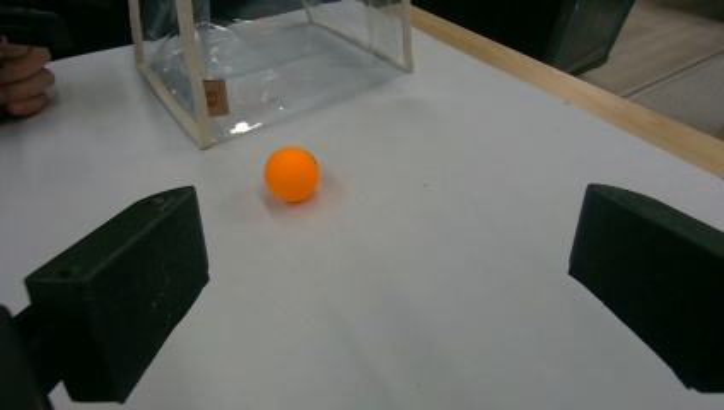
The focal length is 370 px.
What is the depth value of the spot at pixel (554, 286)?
Maybe 9.0 inches.

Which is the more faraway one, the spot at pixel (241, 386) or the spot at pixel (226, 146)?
It's the spot at pixel (226, 146).

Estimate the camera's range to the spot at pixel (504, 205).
That's 11.0 inches.

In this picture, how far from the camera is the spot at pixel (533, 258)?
Close to 9.6 inches.

